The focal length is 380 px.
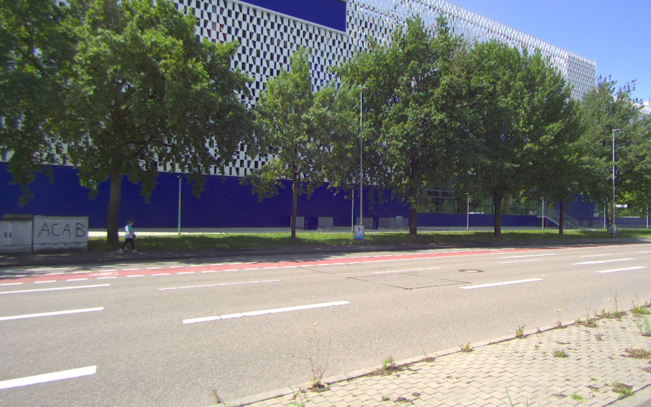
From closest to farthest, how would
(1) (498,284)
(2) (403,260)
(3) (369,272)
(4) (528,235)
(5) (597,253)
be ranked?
(1) (498,284), (3) (369,272), (2) (403,260), (5) (597,253), (4) (528,235)

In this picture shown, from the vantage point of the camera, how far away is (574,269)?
36.6 ft

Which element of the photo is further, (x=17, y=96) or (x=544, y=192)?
(x=544, y=192)

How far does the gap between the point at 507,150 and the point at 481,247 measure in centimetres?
1156

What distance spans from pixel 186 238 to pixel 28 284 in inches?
536

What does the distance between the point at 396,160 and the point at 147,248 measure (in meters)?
17.7

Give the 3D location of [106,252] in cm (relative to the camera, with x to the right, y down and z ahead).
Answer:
(-967, 206, 1682)

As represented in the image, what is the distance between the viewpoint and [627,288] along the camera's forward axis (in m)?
7.83

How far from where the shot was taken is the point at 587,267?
11.8 meters

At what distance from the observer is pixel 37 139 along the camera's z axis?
2098 cm

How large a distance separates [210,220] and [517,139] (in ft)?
92.8

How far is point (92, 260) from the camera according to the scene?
15.0m

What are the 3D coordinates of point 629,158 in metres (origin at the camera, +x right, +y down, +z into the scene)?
(32.98, -4.65, 39.86)

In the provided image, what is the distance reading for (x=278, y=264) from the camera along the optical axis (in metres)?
13.2

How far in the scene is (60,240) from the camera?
17509mm

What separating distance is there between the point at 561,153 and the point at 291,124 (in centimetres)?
2159

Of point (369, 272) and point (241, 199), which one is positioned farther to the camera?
point (241, 199)

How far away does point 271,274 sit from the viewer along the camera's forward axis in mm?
10629

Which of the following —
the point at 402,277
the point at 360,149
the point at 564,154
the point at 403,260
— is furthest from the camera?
the point at 564,154

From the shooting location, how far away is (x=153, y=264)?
13.5m

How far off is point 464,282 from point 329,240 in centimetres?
1605

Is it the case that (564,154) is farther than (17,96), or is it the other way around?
(564,154)

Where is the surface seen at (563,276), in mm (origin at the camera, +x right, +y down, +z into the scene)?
(6270, 1844, 9709)
